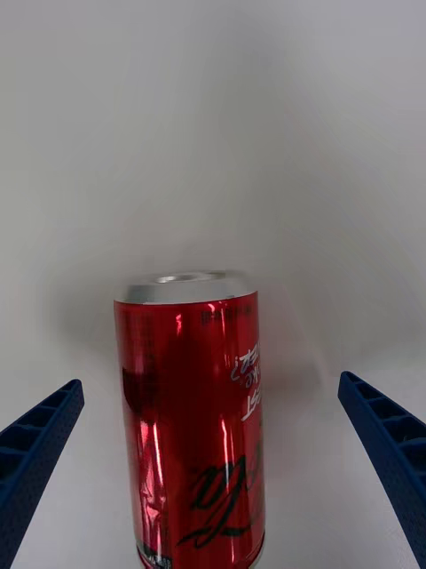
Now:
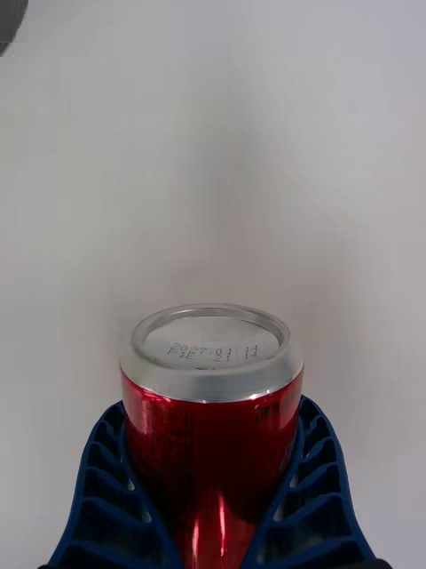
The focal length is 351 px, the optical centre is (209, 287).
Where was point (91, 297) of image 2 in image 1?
[39, 268]
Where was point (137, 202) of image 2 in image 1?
[46, 142]
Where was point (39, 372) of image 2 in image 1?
[18, 363]
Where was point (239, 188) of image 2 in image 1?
[153, 77]
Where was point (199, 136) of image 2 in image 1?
[86, 29]
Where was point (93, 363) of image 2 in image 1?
[65, 338]
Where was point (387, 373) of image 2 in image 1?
[406, 249]
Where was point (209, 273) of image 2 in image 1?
[152, 196]
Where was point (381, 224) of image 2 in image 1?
[349, 52]
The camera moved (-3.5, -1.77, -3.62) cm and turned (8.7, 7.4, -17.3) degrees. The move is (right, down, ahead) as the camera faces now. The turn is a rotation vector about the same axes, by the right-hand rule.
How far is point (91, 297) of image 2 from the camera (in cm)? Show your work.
Same point in image 1: (39, 268)
Lens distortion: small
Without the rotation = (39, 268) rotated by (-8.7, -7.4, 17.3) degrees = (-12, 261)
Parallax in x = -12 - 91 = -103 px
Pixels from centre = -12 - 209 = -221 px
Depth = (focal length · move right - pixels from centre · move ahead) / parallax = (351 · (-3.5) - (-221) · (-3.62)) / (-103) = (-1228.5 - 800.02) / (-103) = -2028.52 / (-103) = 19.7 cm
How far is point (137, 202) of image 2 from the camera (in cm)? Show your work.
Same point in image 1: (46, 142)
Lens distortion: small
Without the rotation = (46, 142) rotated by (-8.7, -7.4, 17.3) degrees = (44, 146)
Parallax in x = 44 - 137 = -93 px
Pixels from centre = 44 - 209 = -165 px
Depth = (focal length · move right - pixels from centre · move ahead) / parallax = (351 · (-3.5) - (-165) · (-3.62)) / (-93) = (-1228.5 - 597.3) / (-93) = -1825.8 / (-93) = 19.6 cm
